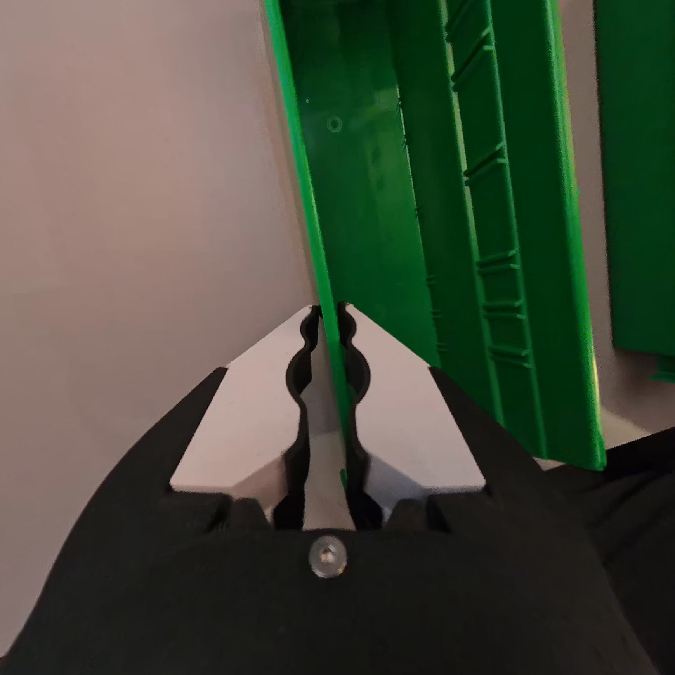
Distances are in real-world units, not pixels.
How long would a straight line from pixel (418, 272) to pixel (662, 340) be?
=> 6.6in
How long would a straight line from pixel (107, 450) to pixel (319, 351) be?
=> 5.7in
How long would a straight line from pixel (361, 65) to pixel (231, 381) be?
=> 8.1in
How do pixel (474, 606) and pixel (231, 381) compare, which is closer to the camera?
=> pixel (474, 606)
depth from camera for pixel (361, 65)
=> 7.4in
Quick sanity check: pixel (418, 272) more than 19in out from the camera?
=> no
Depth reading at pixel (319, 351)?
=> 8.1in
Can you tell how far pixel (107, 450) is from the camera?
=> 7.4in
